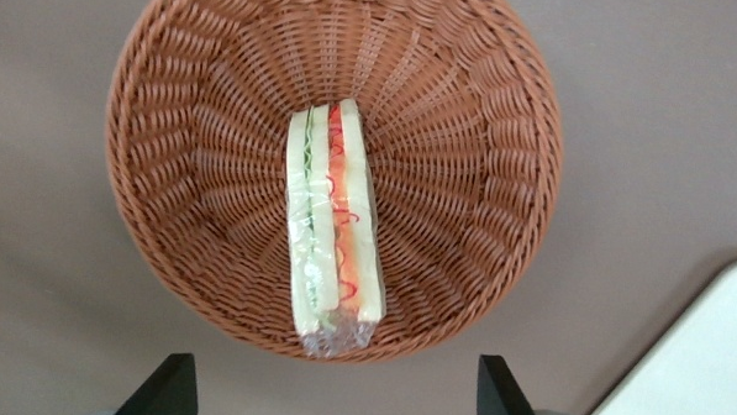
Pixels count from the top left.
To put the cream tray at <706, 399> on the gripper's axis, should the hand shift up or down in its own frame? Down.
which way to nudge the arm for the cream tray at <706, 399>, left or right Right.
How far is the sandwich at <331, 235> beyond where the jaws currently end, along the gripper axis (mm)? 117 mm.
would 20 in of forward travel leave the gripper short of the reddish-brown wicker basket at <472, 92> No.
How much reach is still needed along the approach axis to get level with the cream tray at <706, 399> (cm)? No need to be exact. 23 cm.
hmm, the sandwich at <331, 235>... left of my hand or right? Left.
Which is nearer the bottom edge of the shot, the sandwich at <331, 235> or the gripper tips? The gripper tips.
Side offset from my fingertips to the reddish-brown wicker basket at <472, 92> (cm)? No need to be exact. Right by 8 cm.
